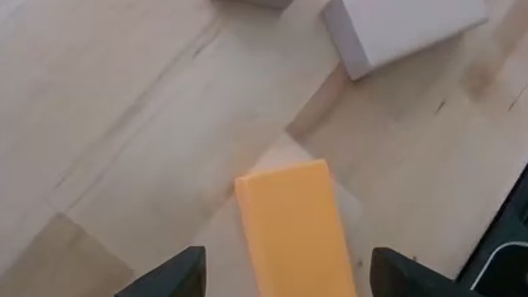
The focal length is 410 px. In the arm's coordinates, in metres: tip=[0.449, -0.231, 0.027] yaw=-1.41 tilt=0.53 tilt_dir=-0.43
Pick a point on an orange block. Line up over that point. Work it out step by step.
Orange block: at (301, 259)
Going straight down, the gripper lands at: (267, 262)
Offset right in the picture ≈ 0.011 m
Offset up in the picture ≈ 0.000 m
Picture right, in the arm's axes = (cos(yaw), sin(yaw)) = (cos(-1.41), sin(-1.41)) = (0.160, -0.987)
Picture up, in the arm's axes = (-sin(yaw), cos(yaw)) = (0.987, 0.160)
Move = offset right · picture right + offset up · picture up = 0.011 · (0.160, -0.987) + 0.000 · (0.987, 0.160) = (0.002, -0.011) m
Target = tip + move = (0.449, -0.231) + (0.002, -0.011) = (0.451, -0.242) m
Length of the move = √(0.002² + (-0.011)²) = 0.011 m
Lined up before moving (within 0.02 m)? 0.011 < 0.02, so yes
